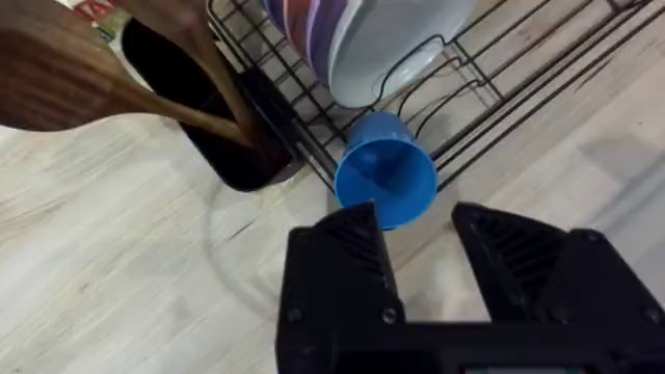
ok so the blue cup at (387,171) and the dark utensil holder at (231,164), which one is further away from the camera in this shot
The blue cup.
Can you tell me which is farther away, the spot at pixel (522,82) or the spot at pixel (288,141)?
The spot at pixel (522,82).
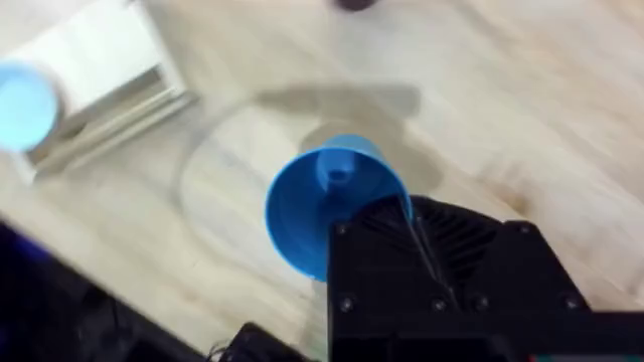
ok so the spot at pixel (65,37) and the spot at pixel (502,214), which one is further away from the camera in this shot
The spot at pixel (502,214).
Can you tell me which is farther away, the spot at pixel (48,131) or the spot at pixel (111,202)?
The spot at pixel (111,202).
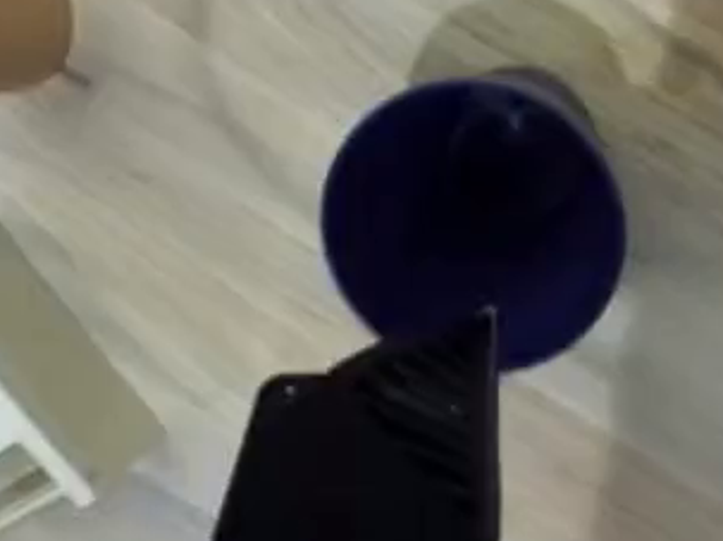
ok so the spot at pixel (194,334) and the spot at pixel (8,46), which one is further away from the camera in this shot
The spot at pixel (194,334).
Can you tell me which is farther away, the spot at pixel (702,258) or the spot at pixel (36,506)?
The spot at pixel (36,506).
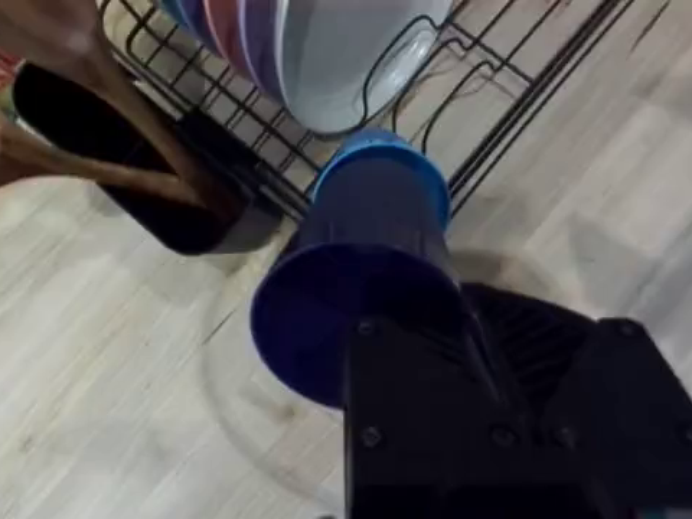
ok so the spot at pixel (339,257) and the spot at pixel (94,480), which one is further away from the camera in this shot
The spot at pixel (94,480).
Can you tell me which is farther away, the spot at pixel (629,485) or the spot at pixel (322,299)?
The spot at pixel (322,299).
